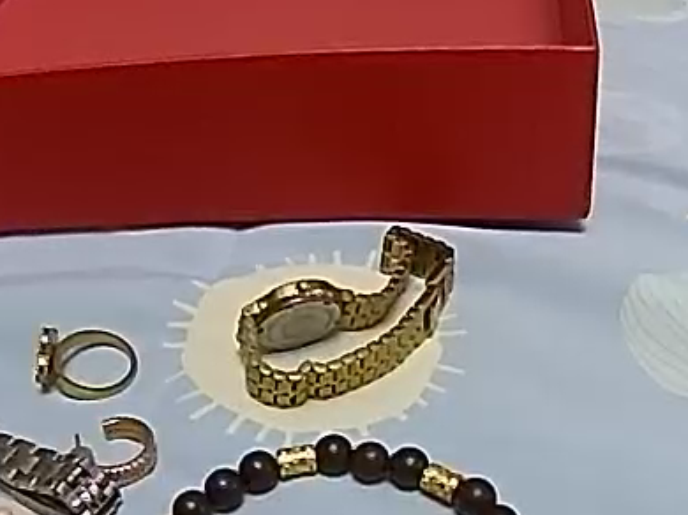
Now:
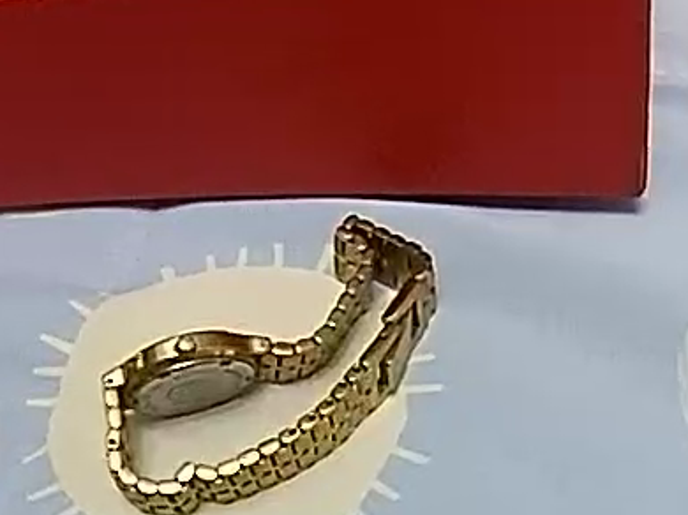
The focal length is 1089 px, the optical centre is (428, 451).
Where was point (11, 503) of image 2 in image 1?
[161, 404]
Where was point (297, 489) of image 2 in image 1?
[373, 389]
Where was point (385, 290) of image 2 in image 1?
[417, 276]
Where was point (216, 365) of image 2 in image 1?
[318, 305]
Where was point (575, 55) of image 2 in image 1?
[550, 117]
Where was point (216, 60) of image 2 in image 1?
[308, 115]
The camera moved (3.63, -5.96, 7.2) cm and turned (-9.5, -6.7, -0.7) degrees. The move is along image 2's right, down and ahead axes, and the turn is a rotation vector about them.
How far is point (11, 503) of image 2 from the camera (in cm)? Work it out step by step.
In image 1: (161, 404)
Lens distortion: too large to triangulate
Depth ≈ 16.6 cm
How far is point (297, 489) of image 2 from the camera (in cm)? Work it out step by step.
In image 1: (373, 389)
Lens distortion: small
With the camera's turn undone = (373, 389) rotated by (9.5, 6.7, 0.7) degrees = (503, 204)
Parallax in y = 204 − 489 = -285 px
Pixels from centre = 204 − 451 = -247 px
Depth = (focal length × move down − pixels from centre × move ahead) ÷ parallax = (1089 × (-5.96) − (-247) × 7.2) ÷ (-285) = (-6490.44 − (-1778.4)) ÷ (-285) = -4712.04 ÷ (-285) = 16.5 cm
